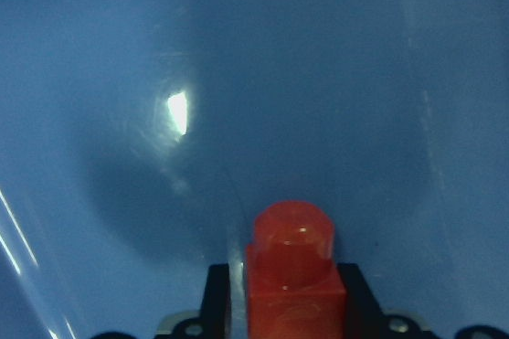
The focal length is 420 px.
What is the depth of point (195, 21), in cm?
13.8
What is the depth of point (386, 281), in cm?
16.9
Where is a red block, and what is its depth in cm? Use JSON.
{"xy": [295, 286], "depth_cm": 13.3}
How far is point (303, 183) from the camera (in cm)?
15.5
